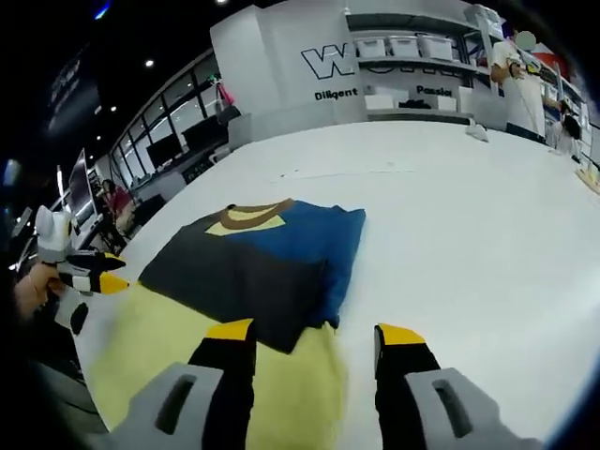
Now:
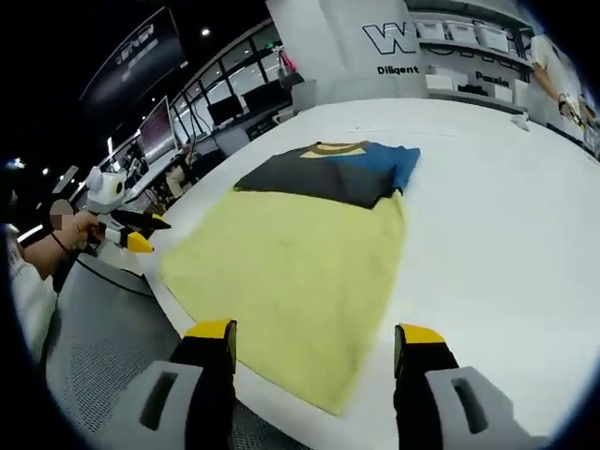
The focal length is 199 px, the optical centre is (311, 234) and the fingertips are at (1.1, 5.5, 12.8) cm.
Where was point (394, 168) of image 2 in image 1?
[324, 263]
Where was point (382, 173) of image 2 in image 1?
[304, 272]
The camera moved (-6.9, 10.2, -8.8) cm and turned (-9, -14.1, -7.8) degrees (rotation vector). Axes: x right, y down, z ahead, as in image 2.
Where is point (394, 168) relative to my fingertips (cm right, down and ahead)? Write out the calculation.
Same point in image 1: (324, 263)
Lens distortion: too large to triangulate
Depth by eye: about 27.1 cm
Right of the camera: about 12.6 cm
Down from the camera: about -10.1 cm
From the fingertips = (right, down, depth) - fingertips = (12.6, -10.1, 27.1) - (1.1, 5.5, 12.8) = (11.5, -15.6, 14.3) cm
Would closing now pinch that exact spot? no
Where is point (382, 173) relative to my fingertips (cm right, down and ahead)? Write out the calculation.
Same point in image 1: (304, 272)
Lens distortion: too large to triangulate
Depth by eye: about 27.4 cm
Right of the camera: about 10.7 cm
Down from the camera: about -9.2 cm
From the fingertips = (right, down, depth) - fingertips = (10.7, -9.2, 27.4) - (1.1, 5.5, 12.8) = (9.6, -14.7, 14.6) cm
Would closing now pinch that exact spot? no
